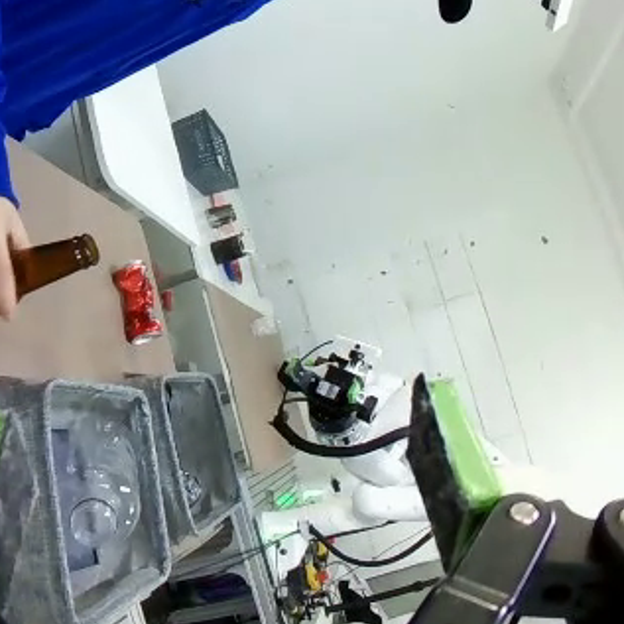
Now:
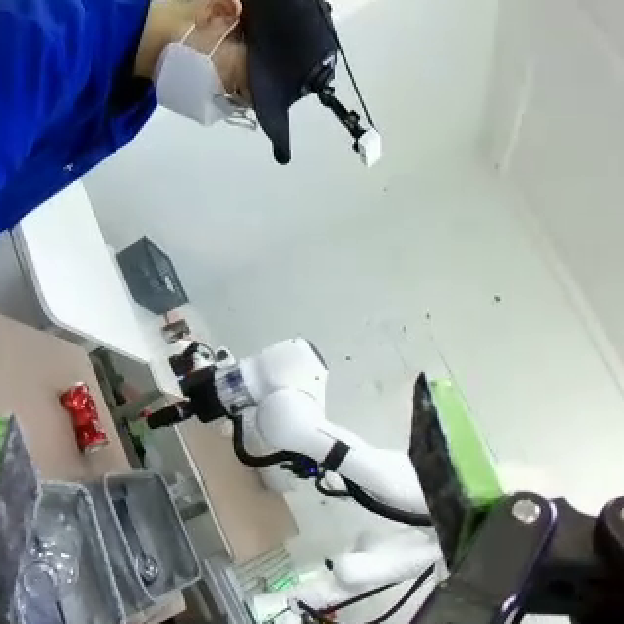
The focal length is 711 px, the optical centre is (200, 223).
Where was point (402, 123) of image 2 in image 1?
[480, 43]
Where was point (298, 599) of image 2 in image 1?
[309, 523]
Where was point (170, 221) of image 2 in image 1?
[224, 99]
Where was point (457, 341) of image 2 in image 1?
[497, 276]
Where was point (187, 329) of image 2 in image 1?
[234, 216]
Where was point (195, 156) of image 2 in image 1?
[265, 34]
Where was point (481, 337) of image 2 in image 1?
[521, 277]
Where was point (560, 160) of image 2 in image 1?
out of view
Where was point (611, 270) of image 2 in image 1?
out of view
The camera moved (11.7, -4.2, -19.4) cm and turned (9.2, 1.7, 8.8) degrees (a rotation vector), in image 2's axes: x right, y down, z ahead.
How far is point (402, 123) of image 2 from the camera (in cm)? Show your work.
Same point in image 1: (480, 43)
Lens distortion: too large to triangulate
Depth by eye ≈ 325.3 cm
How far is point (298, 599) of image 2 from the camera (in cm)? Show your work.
Same point in image 1: (309, 523)
Lens distortion: too large to triangulate
Depth by eye ≈ 206.7 cm
